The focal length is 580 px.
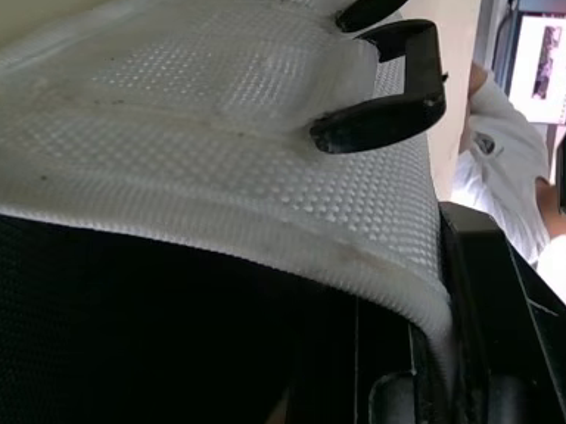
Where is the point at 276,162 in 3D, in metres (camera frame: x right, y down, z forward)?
(-0.001, -0.006, 0.067)

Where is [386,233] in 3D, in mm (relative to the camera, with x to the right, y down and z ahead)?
(12, 2, 64)

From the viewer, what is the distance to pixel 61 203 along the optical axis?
0.210 ft

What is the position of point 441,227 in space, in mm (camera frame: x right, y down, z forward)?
(20, 2, 73)

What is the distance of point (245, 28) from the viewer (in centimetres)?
9.9

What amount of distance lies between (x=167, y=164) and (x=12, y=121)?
2.4 centimetres

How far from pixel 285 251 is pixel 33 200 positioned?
0.091 feet

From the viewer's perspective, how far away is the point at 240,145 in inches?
2.70

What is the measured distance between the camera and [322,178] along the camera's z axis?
0.218 feet

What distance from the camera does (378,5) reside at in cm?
11.6

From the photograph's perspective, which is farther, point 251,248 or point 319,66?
point 319,66

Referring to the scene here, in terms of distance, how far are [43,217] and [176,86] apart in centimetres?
2.5

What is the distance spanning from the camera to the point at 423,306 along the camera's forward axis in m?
0.061

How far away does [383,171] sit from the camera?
7.2cm

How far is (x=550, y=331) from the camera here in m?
0.061

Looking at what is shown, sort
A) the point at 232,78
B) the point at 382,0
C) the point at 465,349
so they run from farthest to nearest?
1. the point at 382,0
2. the point at 232,78
3. the point at 465,349

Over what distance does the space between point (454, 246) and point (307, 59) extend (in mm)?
41

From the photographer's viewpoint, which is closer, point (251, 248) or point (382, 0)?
point (251, 248)

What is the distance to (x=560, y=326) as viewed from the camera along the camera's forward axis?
6.2 cm

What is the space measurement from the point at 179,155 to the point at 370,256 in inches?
0.97

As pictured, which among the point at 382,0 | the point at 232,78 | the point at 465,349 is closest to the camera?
the point at 465,349

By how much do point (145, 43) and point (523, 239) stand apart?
93.9 centimetres
